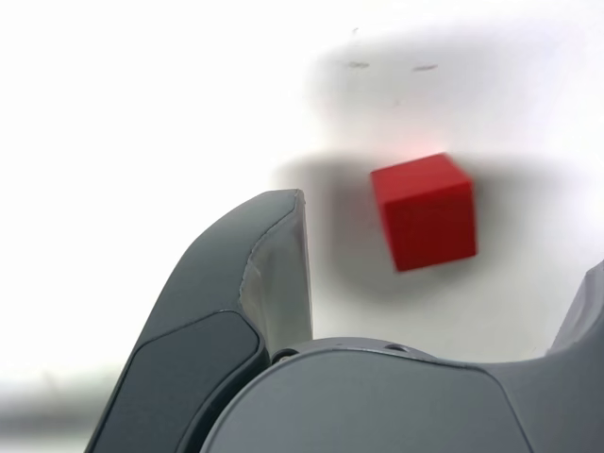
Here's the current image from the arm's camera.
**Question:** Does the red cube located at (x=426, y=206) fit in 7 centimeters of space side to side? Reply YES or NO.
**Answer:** YES

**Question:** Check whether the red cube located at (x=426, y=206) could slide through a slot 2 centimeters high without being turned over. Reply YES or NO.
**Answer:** NO

